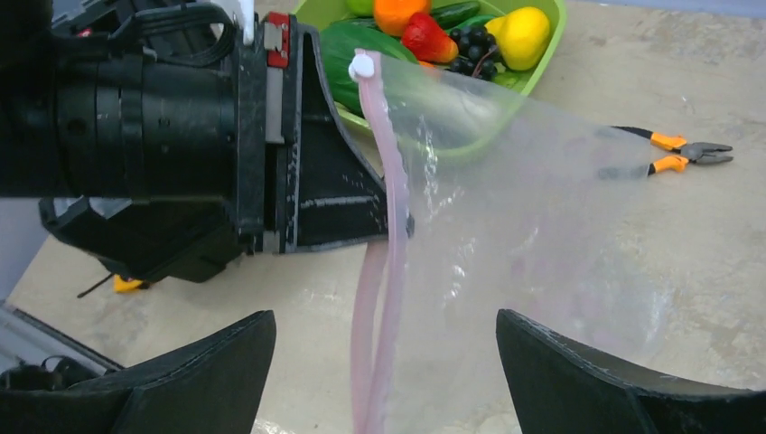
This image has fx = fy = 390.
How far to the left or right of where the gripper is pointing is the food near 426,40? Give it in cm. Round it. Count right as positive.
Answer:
6
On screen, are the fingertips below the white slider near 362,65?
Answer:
yes
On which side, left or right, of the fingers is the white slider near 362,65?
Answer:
left
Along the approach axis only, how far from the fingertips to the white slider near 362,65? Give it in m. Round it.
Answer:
0.16
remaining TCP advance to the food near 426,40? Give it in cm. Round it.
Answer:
44
